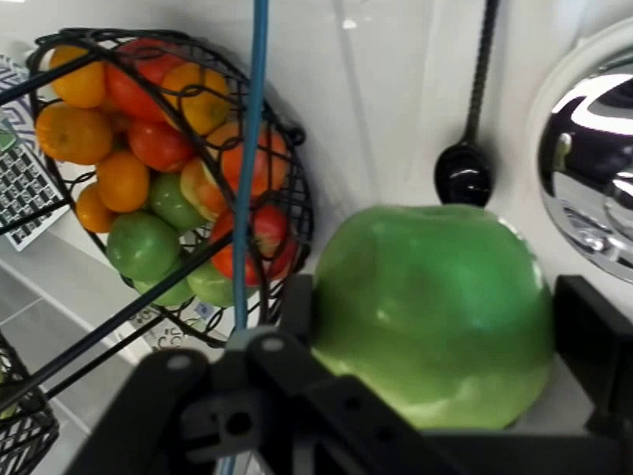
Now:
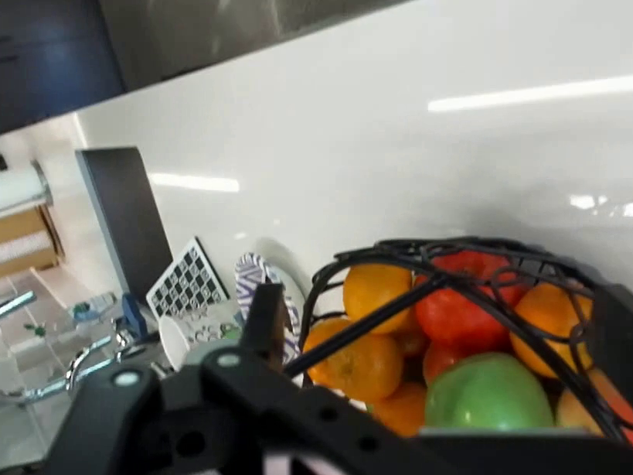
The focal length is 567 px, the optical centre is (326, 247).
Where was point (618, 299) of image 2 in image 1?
on the gripper
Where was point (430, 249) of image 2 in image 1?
[101, 33]
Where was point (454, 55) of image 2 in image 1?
out of view
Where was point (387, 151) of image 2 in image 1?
out of view
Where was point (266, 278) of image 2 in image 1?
[19, 80]
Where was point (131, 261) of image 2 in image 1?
out of view
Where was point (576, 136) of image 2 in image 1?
out of view
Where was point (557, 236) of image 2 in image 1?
[212, 28]
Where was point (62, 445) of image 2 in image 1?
on the gripper
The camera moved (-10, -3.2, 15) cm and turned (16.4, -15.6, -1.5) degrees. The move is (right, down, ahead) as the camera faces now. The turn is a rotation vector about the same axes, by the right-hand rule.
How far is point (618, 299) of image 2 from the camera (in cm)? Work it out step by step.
In image 1: it moves with the camera, so can't triangulate
Depth ~ 14.6 cm
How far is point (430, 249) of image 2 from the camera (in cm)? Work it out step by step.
In image 1: (101, 33)
Lens distortion: small
Without the rotation = (101, 33) rotated by (-16.4, 15.6, 1.5) degrees = (278, 210)
Parallax in x = 278 - 430 = -152 px
Pixels from centre = 278 - 326 = -48 px
Depth = (focal length * move right - pixels from centre * move ahead) / parallax = (567 * (-10) - (-48) * 15) / (-152) = (-5670 - (-720)) / (-152) = -4950 / (-152) = 32.6 cm
